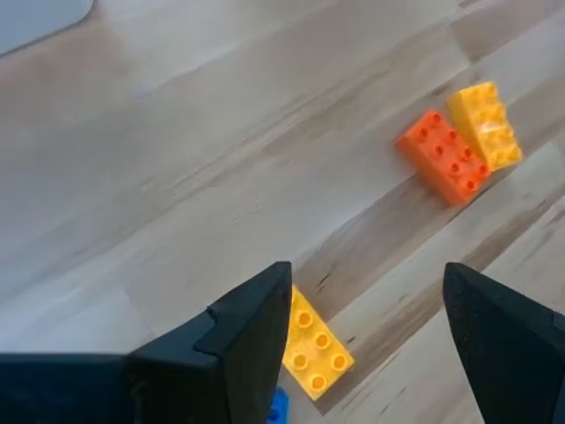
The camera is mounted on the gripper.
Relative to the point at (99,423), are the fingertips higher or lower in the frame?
higher
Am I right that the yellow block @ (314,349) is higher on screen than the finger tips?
no
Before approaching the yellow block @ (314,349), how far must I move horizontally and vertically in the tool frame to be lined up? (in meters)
0.024 to the left, 0.089 down
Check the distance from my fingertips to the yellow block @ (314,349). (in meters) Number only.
0.121
